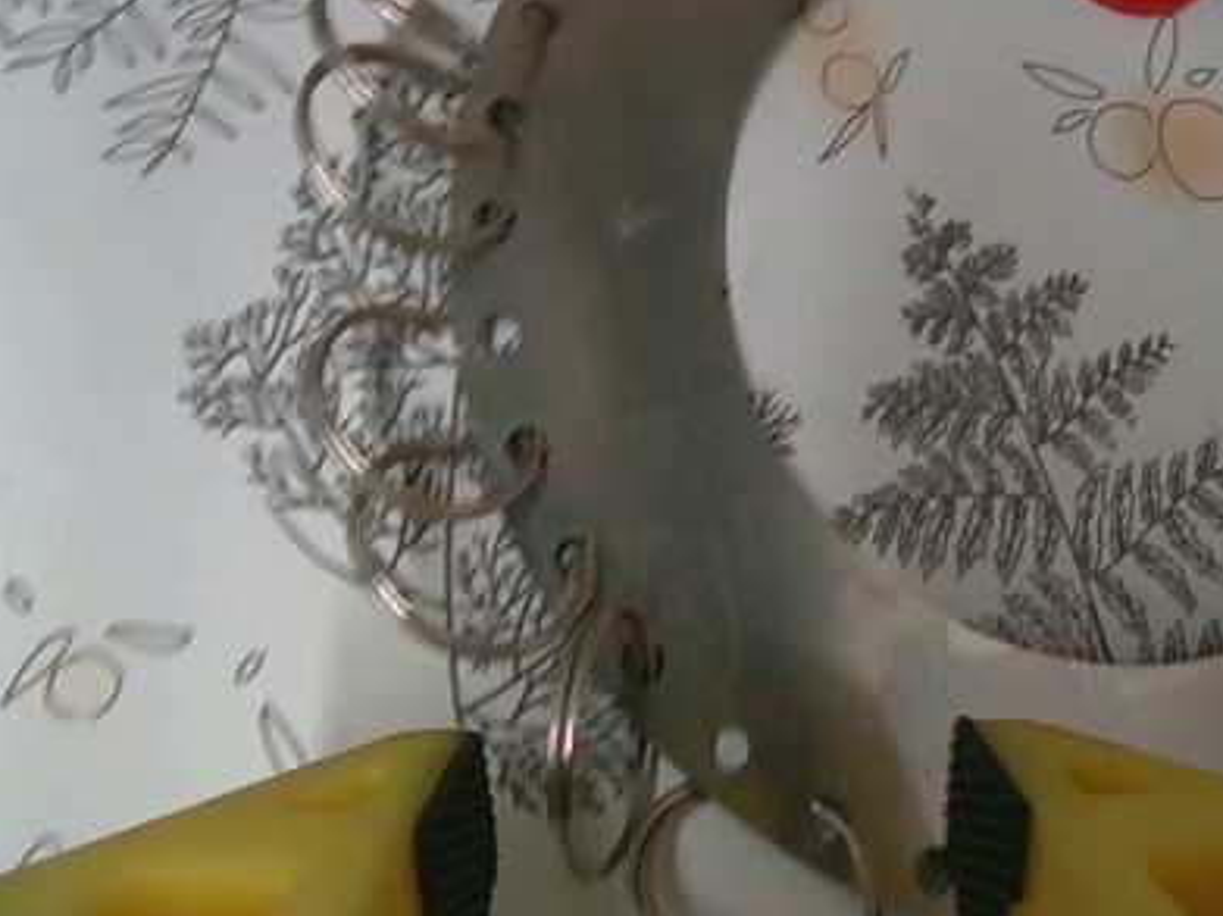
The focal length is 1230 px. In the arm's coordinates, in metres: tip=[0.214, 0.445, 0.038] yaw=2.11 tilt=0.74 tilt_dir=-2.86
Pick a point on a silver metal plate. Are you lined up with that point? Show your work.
Silver metal plate: at (799, 648)
Where the gripper would land, going straight down: (666, 761)
Error right in the picture ≈ 0.013 m
Error up in the picture ≈ 0.010 m
Picture right, in the arm's axes = (cos(yaw), sin(yaw)) = (cos(2.11), sin(2.11)) = (-0.513, 0.858)
Picture up, in the arm's axes = (-sin(yaw), cos(yaw)) = (-0.858, -0.513)
Move = error right × picture right + error up × picture up = 0.013 × (-0.513, 0.858) + 0.010 × (-0.858, -0.513) = (-0.015, 0.006) m
Target = tip + move = (0.214, 0.445) + (-0.015, 0.006) = (0.199, 0.451) m
Length of the move = √((-0.015)² + 0.006²) = 0.016 m
Lined up (within 0.02 m)? 0.016 < 0.02, so yes
